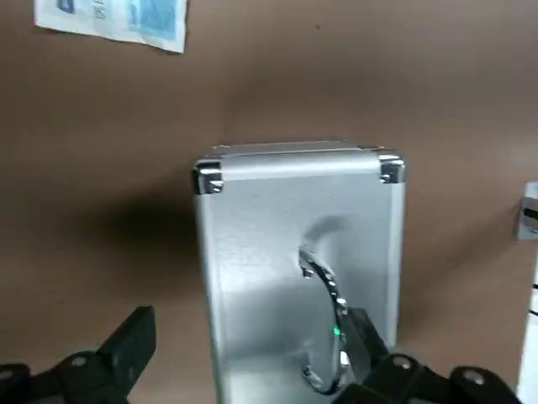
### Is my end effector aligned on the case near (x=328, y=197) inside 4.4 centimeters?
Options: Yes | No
No

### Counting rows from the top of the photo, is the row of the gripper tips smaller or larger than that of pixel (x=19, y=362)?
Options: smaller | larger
smaller

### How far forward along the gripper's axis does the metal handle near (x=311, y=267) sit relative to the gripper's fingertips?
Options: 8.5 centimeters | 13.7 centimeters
8.5 centimeters

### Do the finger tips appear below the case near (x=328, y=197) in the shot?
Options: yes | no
yes

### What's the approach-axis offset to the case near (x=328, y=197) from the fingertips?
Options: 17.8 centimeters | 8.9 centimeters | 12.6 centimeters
8.9 centimeters

